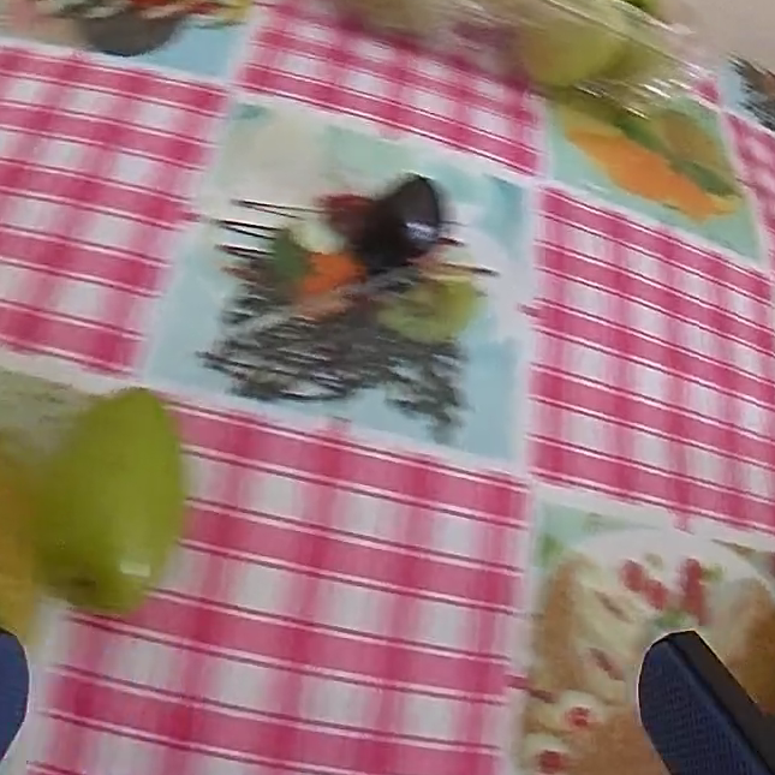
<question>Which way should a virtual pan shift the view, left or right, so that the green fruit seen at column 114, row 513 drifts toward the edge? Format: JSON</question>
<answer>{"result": "right"}</answer>
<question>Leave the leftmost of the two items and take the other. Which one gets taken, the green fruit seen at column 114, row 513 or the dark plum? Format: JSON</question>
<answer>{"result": "the dark plum"}</answer>
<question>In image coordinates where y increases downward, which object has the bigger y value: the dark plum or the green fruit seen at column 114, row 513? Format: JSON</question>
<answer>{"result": "the green fruit"}</answer>
